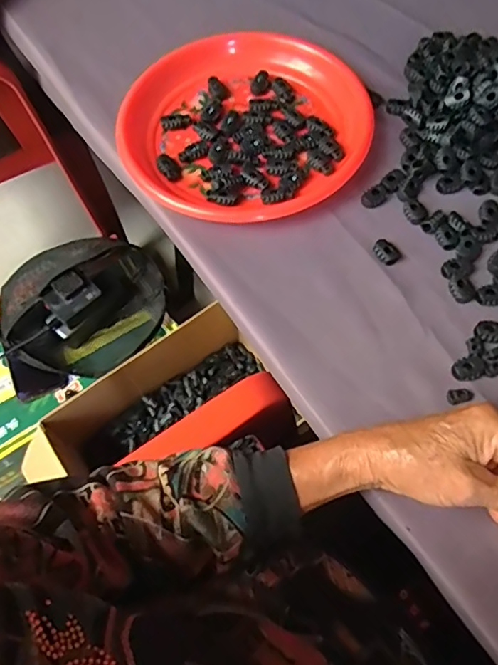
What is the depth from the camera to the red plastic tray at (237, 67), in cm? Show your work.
Edge pixels: (115, 126), (374, 126)
Real span parallel to the image plane ~ 23.3 cm
Span in pixels = 374 - 115 = 259 px
Focal length ~ 530 px
Depth = focal length * real span / span in pixels = 530 * 23.3 / 259 = 47.7 cm
